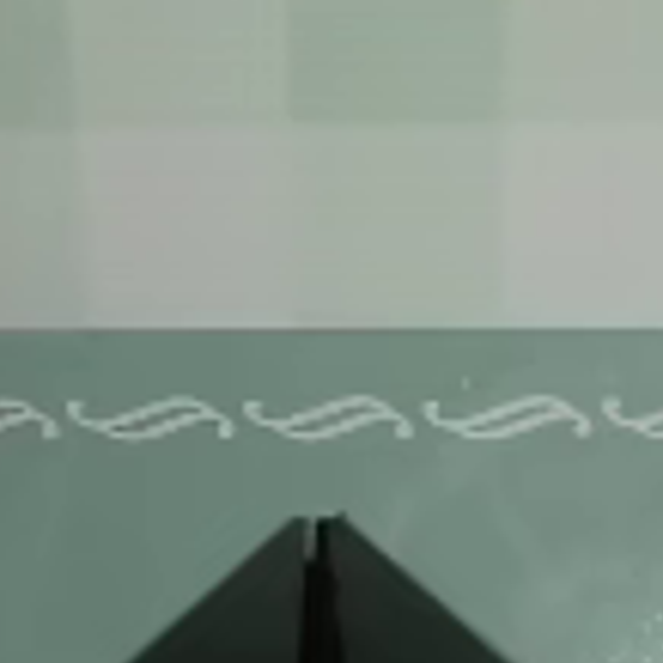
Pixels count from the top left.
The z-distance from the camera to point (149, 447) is 29.4 centimeters.
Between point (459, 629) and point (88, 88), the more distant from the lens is point (88, 88).
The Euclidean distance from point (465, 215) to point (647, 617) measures 10.1 centimeters.
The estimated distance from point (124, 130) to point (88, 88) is 1.1 centimeters.
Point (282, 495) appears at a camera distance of 29.8 centimeters.
